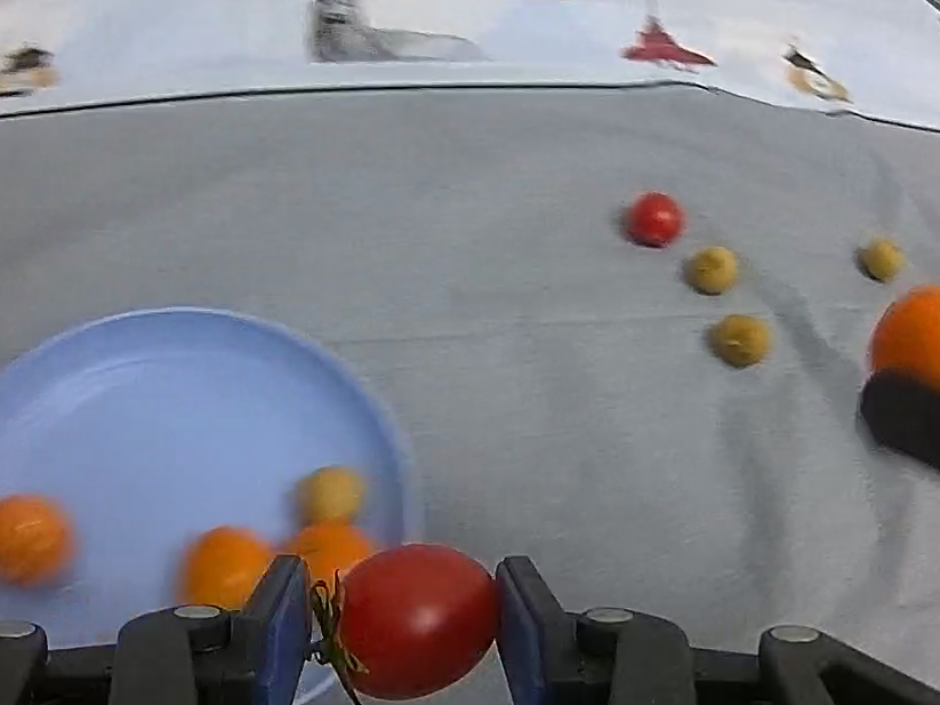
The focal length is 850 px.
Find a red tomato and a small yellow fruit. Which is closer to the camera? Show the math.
Red tomato: pixel (416, 621), depth: about 13.3 cm
Small yellow fruit: pixel (330, 494), depth: about 33.5 cm
Compare the depths: 13.3 < 33.5
Closer: red tomato
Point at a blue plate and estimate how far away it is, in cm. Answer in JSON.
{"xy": [112, 395], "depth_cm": 36.9}
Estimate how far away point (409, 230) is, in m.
0.47
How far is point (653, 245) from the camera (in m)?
0.47
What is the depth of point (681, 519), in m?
0.37
